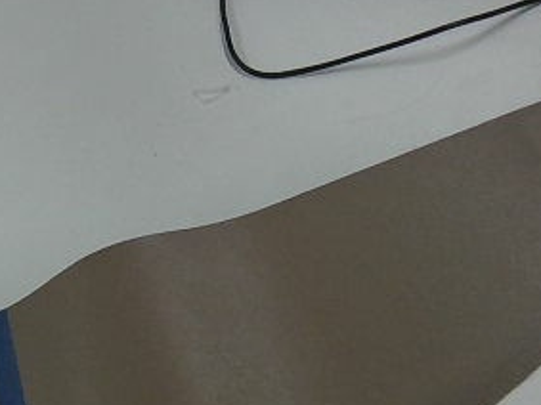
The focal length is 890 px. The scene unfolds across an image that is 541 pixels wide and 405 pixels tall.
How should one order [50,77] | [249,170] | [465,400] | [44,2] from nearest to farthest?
[465,400]
[249,170]
[50,77]
[44,2]

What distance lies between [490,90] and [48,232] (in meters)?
0.245

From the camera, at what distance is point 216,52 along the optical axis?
0.535m

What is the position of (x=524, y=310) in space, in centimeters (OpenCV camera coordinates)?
(8.0, 3.4, 28.4)

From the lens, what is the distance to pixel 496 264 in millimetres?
296

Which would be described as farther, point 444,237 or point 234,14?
point 234,14

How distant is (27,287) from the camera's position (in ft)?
1.482

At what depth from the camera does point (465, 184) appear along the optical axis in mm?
317

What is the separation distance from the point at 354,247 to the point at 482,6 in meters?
0.263

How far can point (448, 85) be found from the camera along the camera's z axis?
491 millimetres

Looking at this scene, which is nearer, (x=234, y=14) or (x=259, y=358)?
(x=259, y=358)

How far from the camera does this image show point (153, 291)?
308mm

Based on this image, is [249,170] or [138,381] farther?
[249,170]

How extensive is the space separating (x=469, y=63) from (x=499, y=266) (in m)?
0.226

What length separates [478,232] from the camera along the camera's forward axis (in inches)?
11.99

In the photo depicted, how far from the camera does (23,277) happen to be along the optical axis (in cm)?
45.6

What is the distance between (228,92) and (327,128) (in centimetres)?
6.6

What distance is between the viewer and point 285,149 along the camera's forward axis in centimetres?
48.1

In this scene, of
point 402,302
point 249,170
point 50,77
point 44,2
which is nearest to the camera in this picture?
point 402,302

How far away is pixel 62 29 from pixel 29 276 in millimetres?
189

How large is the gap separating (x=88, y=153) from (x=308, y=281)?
0.778ft

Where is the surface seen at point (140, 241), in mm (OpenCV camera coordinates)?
(-47, 14, 322)

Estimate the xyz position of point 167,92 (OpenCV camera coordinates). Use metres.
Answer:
(-0.060, -0.063, 0.522)
